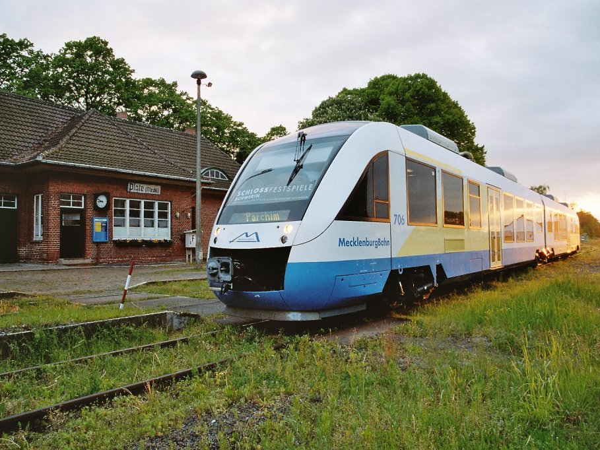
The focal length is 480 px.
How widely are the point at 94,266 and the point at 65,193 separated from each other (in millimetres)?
3193

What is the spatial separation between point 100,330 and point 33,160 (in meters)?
13.8

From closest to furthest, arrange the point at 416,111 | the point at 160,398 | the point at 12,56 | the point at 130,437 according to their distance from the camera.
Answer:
the point at 130,437
the point at 160,398
the point at 12,56
the point at 416,111

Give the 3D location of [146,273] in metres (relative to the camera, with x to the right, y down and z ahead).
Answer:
(-5.14, 1.62, 15.96)

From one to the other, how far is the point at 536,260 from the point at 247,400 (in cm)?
1675

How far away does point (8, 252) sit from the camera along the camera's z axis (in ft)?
63.1

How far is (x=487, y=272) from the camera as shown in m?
11.8

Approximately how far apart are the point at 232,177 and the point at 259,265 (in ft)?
71.7

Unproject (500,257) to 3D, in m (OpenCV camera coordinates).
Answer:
(5.10, 0.83, 12.45)

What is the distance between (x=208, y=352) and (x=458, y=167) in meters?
6.87

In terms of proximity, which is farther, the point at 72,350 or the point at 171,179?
the point at 171,179

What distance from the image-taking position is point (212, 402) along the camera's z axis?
3.86 meters

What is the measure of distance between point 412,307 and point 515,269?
1048 centimetres

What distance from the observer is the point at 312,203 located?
610cm

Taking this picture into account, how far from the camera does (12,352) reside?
537 centimetres

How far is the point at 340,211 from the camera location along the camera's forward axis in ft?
20.5

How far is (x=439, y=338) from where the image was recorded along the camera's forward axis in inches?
244

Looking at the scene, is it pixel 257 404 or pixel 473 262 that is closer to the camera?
pixel 257 404

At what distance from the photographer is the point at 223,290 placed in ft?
20.6

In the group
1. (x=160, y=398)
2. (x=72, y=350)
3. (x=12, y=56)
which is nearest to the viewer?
(x=160, y=398)

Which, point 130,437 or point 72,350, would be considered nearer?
point 130,437

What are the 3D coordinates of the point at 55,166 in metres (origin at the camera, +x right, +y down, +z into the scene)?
(-9.32, -2.23, 18.13)

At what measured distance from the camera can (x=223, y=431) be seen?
338 centimetres
